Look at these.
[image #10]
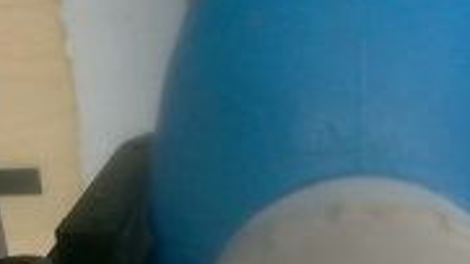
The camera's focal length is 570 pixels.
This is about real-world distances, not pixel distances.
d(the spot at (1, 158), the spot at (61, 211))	6.1 centimeters
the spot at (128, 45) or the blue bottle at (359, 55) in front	the blue bottle at (359, 55)
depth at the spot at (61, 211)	44.8 centimeters
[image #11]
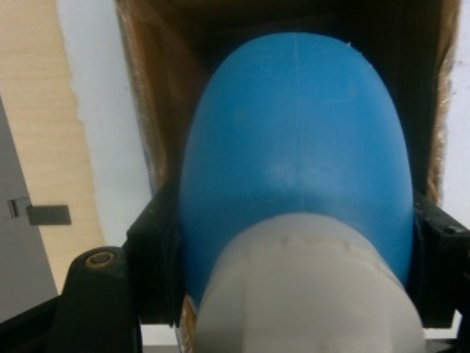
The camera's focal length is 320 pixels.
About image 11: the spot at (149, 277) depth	7.5 centimeters
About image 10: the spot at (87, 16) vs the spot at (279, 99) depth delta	33.3 centimeters
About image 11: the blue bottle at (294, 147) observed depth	7.2 centimeters
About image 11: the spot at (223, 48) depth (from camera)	24.5 centimeters
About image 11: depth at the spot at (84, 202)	32.2 centimeters
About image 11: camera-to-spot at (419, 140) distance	10.7 centimeters
